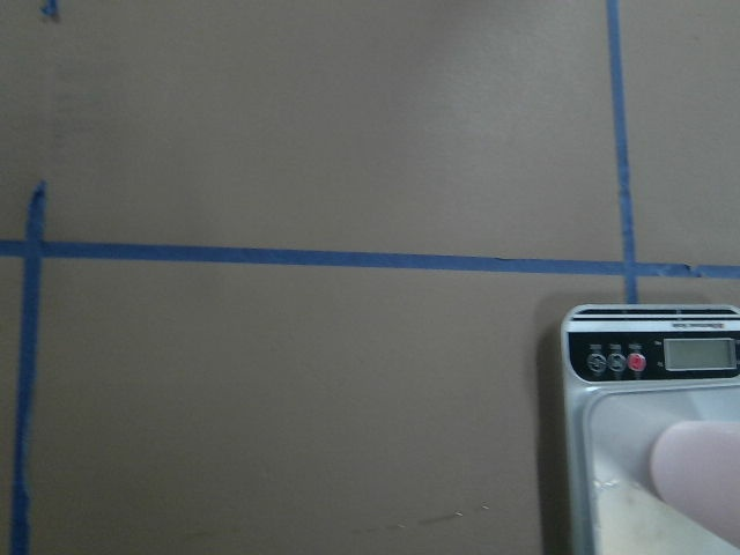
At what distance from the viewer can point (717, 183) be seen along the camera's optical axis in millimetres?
415

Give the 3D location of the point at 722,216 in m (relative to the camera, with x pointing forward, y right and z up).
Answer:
(0.412, 0.270, 0.049)

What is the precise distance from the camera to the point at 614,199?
399mm

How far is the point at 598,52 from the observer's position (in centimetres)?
40.9

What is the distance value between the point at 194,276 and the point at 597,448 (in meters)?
0.277

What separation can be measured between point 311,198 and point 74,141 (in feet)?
0.498

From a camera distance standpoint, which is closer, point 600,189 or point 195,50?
point 195,50

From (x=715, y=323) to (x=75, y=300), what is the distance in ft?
1.400

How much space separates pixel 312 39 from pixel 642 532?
389 mm

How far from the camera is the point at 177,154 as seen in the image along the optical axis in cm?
34.7

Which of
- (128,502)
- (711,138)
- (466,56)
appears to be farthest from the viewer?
(711,138)

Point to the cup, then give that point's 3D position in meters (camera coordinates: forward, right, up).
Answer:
(701, 481), at (0.295, 0.183, -0.111)

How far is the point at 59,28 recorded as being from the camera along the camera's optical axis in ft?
1.121

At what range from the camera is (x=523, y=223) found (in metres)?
0.385

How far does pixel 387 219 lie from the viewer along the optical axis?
1.207 feet

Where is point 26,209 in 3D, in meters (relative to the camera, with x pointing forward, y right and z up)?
(0.328, -0.211, 0.043)

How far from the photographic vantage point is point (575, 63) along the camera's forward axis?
0.405m

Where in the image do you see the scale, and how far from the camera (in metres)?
(648,360), 0.368 metres
